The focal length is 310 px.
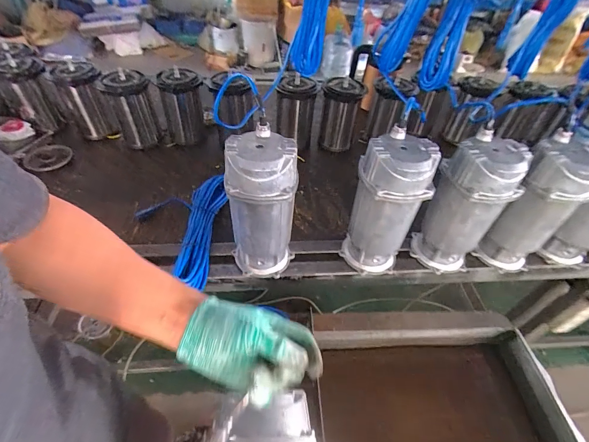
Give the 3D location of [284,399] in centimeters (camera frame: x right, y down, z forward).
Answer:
(-1.4, 24.2, 42.5)

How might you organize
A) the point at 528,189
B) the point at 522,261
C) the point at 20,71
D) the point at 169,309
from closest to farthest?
the point at 169,309 → the point at 528,189 → the point at 522,261 → the point at 20,71

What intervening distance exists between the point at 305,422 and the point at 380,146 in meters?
0.447

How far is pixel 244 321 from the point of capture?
1.098 ft

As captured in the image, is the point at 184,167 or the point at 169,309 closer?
the point at 169,309

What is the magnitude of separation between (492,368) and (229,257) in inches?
24.18

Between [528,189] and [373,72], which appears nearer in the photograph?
[528,189]

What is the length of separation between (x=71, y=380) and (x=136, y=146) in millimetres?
880

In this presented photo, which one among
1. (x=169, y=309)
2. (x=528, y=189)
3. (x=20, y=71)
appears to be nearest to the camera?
(x=169, y=309)

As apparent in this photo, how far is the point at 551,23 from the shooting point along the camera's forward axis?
0.753m

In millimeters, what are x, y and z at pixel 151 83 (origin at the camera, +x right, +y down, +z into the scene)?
(-439, -421, 963)

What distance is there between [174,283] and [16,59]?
1088mm

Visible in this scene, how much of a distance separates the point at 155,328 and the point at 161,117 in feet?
2.798

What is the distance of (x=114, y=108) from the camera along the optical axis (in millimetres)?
992

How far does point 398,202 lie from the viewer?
0.572 m

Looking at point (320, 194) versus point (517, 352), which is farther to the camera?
point (320, 194)

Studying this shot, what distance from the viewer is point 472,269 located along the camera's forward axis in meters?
0.766

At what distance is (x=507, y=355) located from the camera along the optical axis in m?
0.651

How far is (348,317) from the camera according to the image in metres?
0.644

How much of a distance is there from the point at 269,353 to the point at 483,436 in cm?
56.1

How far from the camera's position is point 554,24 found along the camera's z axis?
30.18 inches

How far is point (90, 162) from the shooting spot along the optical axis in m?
1.100

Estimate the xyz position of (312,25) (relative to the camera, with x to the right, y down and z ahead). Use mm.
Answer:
(45, -484, 777)
